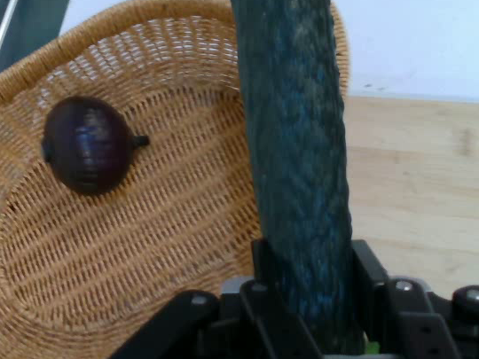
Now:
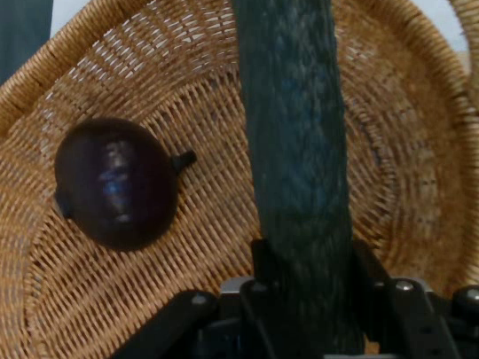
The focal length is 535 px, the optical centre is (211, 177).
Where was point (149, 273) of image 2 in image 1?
[98, 221]
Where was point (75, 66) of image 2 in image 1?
[74, 60]
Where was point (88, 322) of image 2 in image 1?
[43, 254]
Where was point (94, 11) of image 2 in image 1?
[95, 23]
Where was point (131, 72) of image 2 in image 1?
[113, 74]
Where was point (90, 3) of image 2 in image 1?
[94, 16]
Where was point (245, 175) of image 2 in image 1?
[183, 159]
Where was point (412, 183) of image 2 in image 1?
hidden
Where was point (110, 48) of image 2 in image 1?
[101, 53]
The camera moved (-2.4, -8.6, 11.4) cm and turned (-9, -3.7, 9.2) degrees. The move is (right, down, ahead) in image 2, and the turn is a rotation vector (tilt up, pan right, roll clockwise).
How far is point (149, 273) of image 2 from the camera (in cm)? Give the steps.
Same point in image 1: (98, 221)
Lens distortion: small
Corrected for the turn = (98, 221) rotated by (9, 3.7, -9.2) degrees = (135, 152)
Disparity in y = 152 - 273 = -121 px
Pixels from centre = 152 - 177 = -25 px
Depth = (focal length * move down - pixels from centre * move ahead) / disparity = (535 * (-8.6) - (-25) * 11.4) / (-121) = (-4601 - (-285)) / (-121) = -4316 / (-121) = 35.7 cm
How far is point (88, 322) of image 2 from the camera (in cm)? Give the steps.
Same point in image 1: (43, 254)
Lens distortion: small
Corrected for the turn = (43, 254) rotated by (9, 3.7, -9.2) degrees = (89, 191)
Disparity in y = 191 - 322 = -131 px
Pixels from centre = 191 - 177 = 14 px
Depth = (focal length * move down - pixels from centre * move ahead) / disparity = (535 * (-8.6) - 14 * 11.4) / (-131) = (-4601 - 159.6) / (-131) = -4760.6 / (-131) = 36.3 cm
